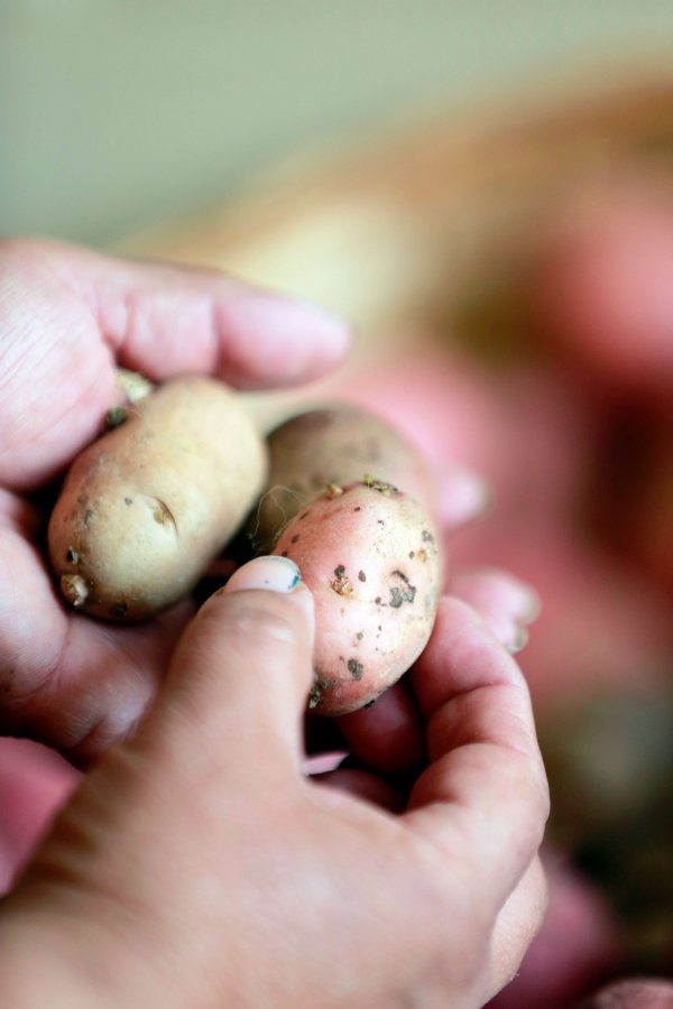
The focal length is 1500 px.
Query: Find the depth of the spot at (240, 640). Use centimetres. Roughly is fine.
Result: 21 cm
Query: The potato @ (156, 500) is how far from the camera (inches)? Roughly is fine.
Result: 11 in
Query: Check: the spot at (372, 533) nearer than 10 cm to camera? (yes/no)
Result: No
